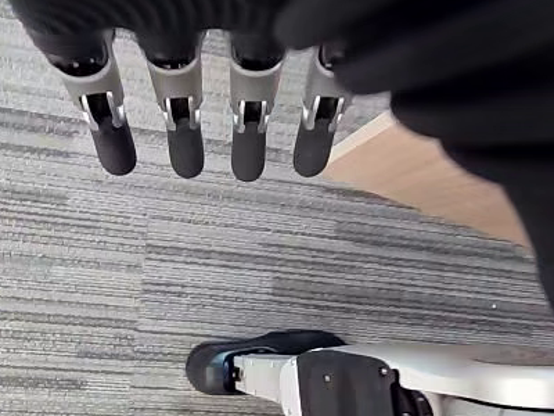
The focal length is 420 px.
depth check: the spot at [190, 82] vs the spot at [316, 291], which is farther
Answer:
the spot at [316, 291]
Can you tell how far the spot at [431, 282] is from the camera?
Answer:
552mm
Give me the depth of the spot at [524, 253].
Answer:
588mm
Give me the depth of the spot at [374, 315].
Answer:
529mm
Tell me the distance between the spot at [490, 315] and the spot at [158, 2].
Answer:
606mm
Given the spot at [158, 2] and the spot at [490, 315], return the one farther from the camera.
Answer:
the spot at [490, 315]
Please determine how far apart the spot at [190, 82] and the spot at [316, 291] are.
Answer:
414mm
